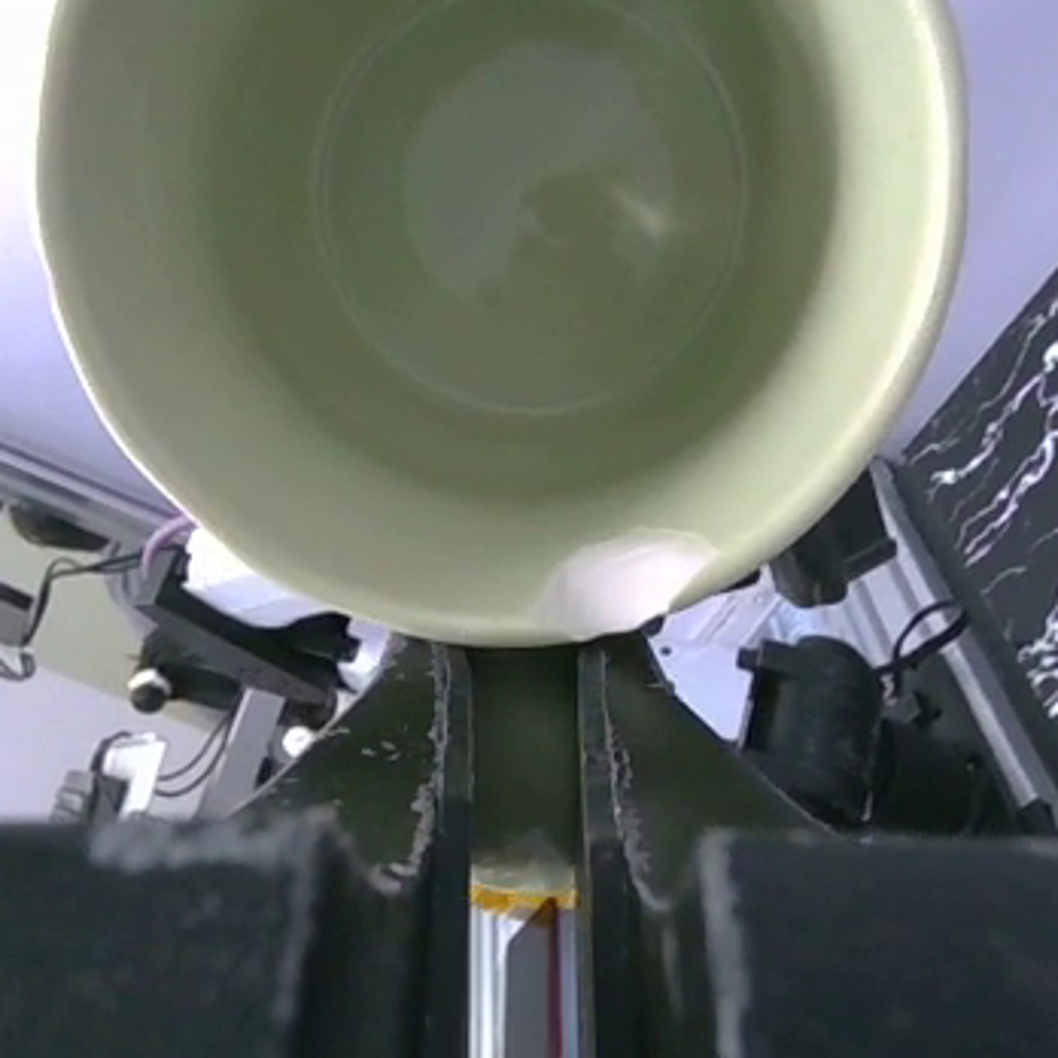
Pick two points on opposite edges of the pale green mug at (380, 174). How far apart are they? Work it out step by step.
True size ≈ 8.1 cm
Endpoints: (41, 174), (962, 174)
Size in pixels = 962 − 41 = 921 px
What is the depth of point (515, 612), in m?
0.117
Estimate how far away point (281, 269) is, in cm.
14.2
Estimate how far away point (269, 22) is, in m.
0.128
